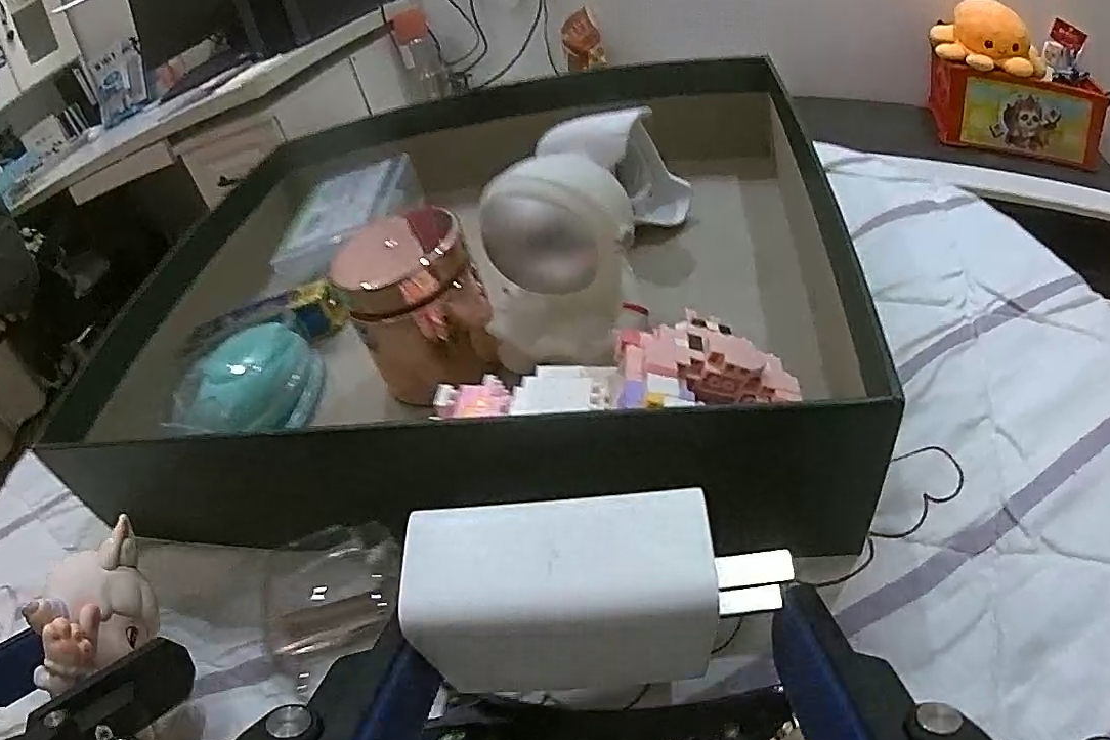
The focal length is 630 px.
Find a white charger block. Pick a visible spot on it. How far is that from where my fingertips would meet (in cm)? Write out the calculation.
Where the fingertips would meet: at (613, 613), depth ~ 12.9 cm
White charger block: at (548, 595), depth ~ 9.0 cm
Forward = object depth - fingertip depth = 9.0 - 12.9 = -3.9 cm
Right of the fingertips ~ -1.0 cm
Down from the fingertips ~ -1.4 cm
Distance = sqrt(forward**2 + right**2 + down**2) = sqrt((-3.9)**2 + (-1.0)**2 + (-1.4)**2) = 4.3 cm
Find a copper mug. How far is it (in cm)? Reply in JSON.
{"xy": [406, 275], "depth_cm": 17.2}
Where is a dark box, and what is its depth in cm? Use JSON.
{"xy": [764, 257], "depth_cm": 23.5}
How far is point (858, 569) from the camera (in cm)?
14.5
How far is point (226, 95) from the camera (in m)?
0.83
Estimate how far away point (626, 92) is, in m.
0.27
